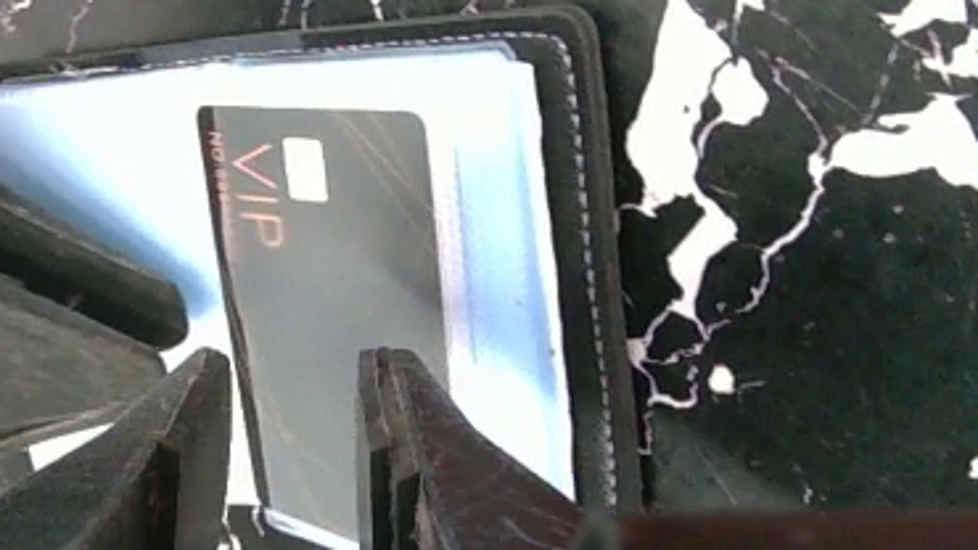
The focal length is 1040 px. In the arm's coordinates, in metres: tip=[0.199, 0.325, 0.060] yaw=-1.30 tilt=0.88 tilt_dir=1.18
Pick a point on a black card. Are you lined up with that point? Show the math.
Black card: at (321, 268)
Spot straight below the gripper: (427, 300)
Gap right in the picture ≈ -0.022 m
Gap up in the picture ≈ -0.001 m
Picture right, in the arm's axes = (cos(yaw), sin(yaw)) = (cos(-1.30), sin(-1.30)) = (0.267, -0.964)
Picture up, in the arm's axes = (-sin(yaw), cos(yaw)) = (0.964, 0.267)
Move = gap right × picture right + gap up × picture up = -0.022 × (0.267, -0.964) + (-0.001) × (0.964, 0.267) = (-0.007, 0.021) m
Target = tip + move = (0.199, 0.325) + (-0.007, 0.021) = (0.192, 0.346) m
Length of the move = √((-0.007)² + 0.021²) = 0.022 m
Lined up (within 0.02 m)? 0.022 ≥ 0.02, so no
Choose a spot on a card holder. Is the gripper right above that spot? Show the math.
Card holder: at (519, 215)
Spot straight below the gripper: (427, 300)
Gap right in the picture ≈ 0.016 m
Gap up in the picture ≈ 0.019 m
Picture right, in the arm's axes = (cos(yaw), sin(yaw)) = (cos(-1.30), sin(-1.30)) = (0.267, -0.964)
Picture up, in the arm's axes = (-sin(yaw), cos(yaw)) = (0.964, 0.267)
Move = gap right × picture right + gap up × picture up = 0.016 × (0.267, -0.964) + 0.019 × (0.964, 0.267) = (0.023, -0.010) m
Target = tip + move = (0.199, 0.325) + (0.023, -0.010) = (0.222, 0.315) m
Length of the move = √(0.023² + (-0.010)²) = 0.025 m
Lined up (within 0.02 m)? 0.025 ≥ 0.02, so no
